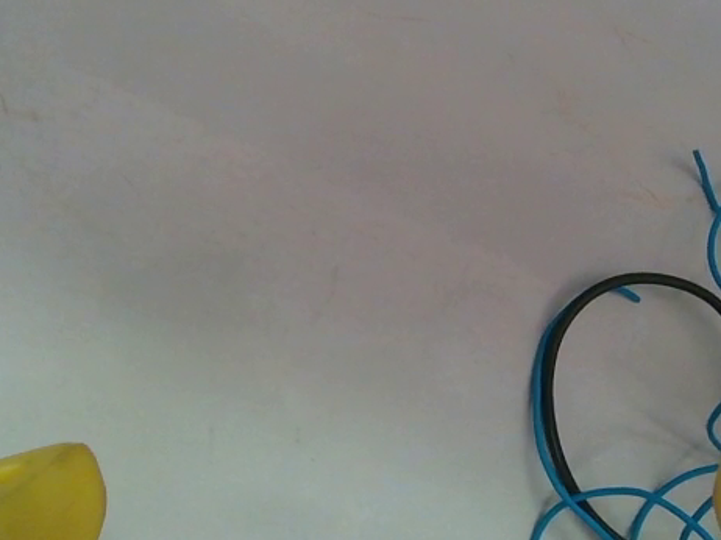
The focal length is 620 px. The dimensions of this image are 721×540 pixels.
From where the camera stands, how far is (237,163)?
14.5 cm

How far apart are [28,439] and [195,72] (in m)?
0.087

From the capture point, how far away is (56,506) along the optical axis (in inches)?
3.45

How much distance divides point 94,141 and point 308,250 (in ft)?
0.173

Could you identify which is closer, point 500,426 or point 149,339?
point 149,339

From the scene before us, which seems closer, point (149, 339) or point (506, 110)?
point (149, 339)

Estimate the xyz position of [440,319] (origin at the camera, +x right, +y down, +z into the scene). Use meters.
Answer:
(0.021, 0.013, 0.157)

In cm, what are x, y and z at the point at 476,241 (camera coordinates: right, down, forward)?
(3.1, -0.8, 16.1)

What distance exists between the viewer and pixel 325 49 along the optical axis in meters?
0.151

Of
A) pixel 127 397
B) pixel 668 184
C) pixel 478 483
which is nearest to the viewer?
pixel 127 397

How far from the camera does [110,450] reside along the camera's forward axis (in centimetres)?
13.6

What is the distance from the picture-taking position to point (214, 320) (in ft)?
0.467

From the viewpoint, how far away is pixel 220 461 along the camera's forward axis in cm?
14.2

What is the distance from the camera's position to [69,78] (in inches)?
5.32

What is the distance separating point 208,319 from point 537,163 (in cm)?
9.6

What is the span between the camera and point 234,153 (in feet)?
0.474

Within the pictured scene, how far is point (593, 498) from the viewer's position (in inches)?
6.61

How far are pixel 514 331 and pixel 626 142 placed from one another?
0.219ft

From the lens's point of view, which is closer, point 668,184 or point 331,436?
point 331,436

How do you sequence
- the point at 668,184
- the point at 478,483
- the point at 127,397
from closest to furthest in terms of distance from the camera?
1. the point at 127,397
2. the point at 478,483
3. the point at 668,184

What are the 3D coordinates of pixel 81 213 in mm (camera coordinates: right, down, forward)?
(-60, -12, 135)

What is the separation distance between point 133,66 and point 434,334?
95 millimetres

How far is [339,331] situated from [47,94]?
8.3cm
